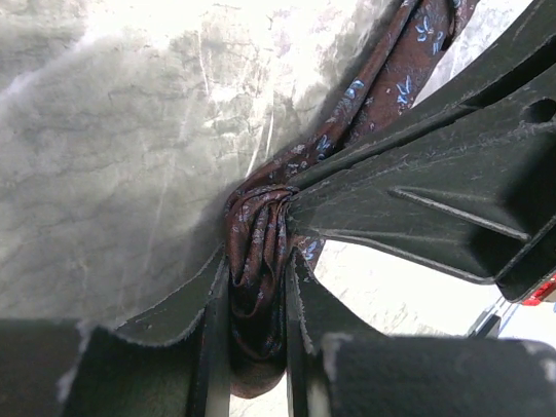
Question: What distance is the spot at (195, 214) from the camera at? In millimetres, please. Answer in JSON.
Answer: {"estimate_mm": 143}

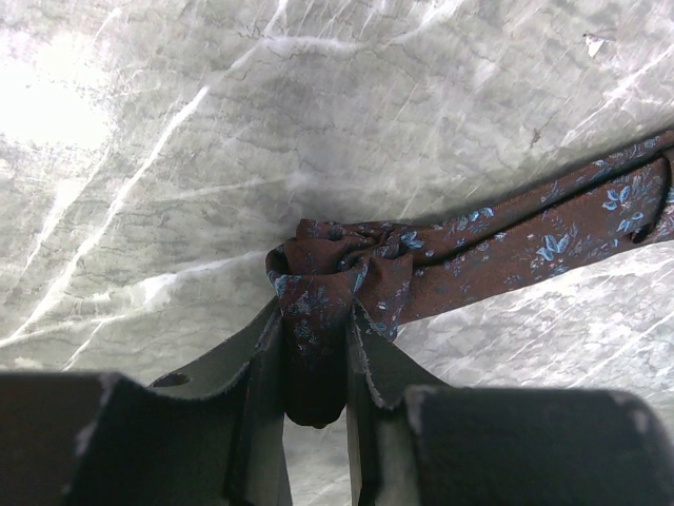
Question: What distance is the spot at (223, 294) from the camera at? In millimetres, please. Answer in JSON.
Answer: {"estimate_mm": 161}

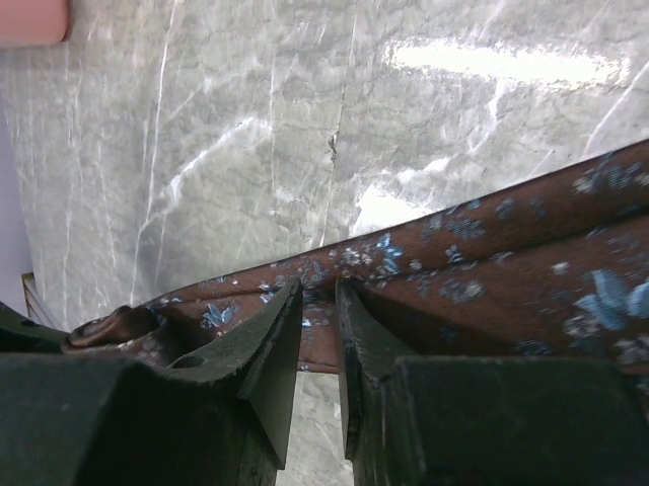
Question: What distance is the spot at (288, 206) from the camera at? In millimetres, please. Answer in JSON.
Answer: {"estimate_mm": 166}

